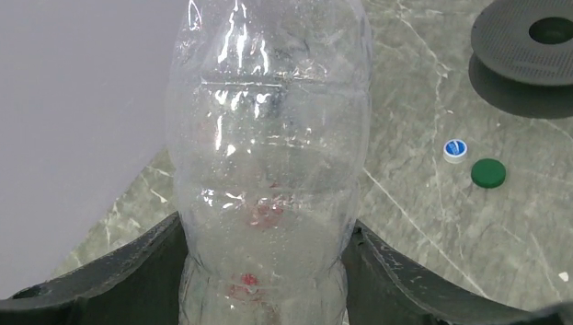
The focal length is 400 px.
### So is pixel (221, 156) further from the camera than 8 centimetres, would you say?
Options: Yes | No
Yes

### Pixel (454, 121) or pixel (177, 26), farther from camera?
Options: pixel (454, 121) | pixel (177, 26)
pixel (177, 26)

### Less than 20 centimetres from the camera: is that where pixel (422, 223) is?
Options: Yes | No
No

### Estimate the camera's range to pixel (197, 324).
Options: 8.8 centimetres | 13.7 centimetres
13.7 centimetres

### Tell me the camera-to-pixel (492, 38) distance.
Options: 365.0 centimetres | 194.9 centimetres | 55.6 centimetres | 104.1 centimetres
55.6 centimetres

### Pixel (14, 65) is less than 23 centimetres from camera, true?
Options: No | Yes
No

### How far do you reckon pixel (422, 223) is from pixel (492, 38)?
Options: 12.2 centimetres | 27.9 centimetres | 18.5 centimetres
27.9 centimetres

